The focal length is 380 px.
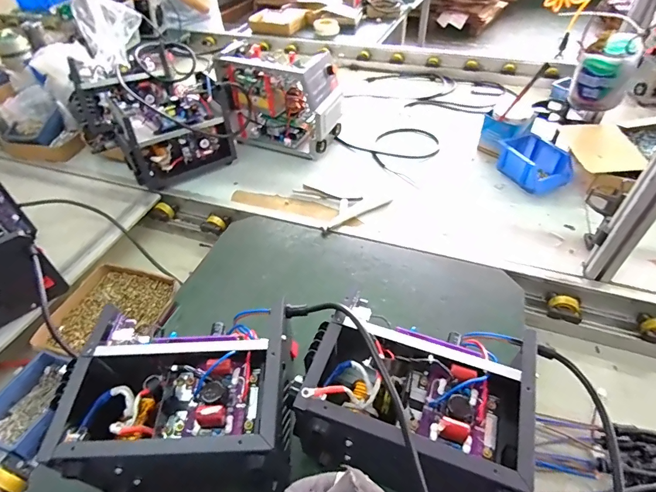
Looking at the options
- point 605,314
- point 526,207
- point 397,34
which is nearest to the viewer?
point 605,314

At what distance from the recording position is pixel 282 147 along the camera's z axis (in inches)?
40.51

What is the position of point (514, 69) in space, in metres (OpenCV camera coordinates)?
(0.717, -0.676, 1.473)

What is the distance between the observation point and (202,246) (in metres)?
0.909

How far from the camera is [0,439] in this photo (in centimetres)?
58.8

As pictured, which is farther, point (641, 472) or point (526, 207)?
point (526, 207)

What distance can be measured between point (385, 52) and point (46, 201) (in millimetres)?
1364

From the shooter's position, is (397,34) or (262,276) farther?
(397,34)

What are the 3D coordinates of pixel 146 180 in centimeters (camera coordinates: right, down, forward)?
(-43.6, -15.7, 92.2)

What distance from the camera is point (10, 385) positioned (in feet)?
2.059

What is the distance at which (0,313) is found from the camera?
2.189ft

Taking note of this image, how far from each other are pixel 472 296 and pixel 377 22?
5.417 ft

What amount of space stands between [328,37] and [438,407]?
1.786m

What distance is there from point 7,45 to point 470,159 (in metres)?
1.643

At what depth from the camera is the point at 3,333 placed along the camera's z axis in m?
0.671

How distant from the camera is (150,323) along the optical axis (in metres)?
0.728

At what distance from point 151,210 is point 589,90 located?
0.877 meters

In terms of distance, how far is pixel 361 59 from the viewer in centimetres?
165.5

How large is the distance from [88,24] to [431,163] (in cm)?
113.2

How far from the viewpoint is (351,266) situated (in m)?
0.740

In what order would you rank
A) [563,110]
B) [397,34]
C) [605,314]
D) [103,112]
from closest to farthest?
[605,314] → [563,110] → [103,112] → [397,34]

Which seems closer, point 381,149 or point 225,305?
point 225,305

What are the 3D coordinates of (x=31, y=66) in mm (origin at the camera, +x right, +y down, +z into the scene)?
(-892, -541, 1154)
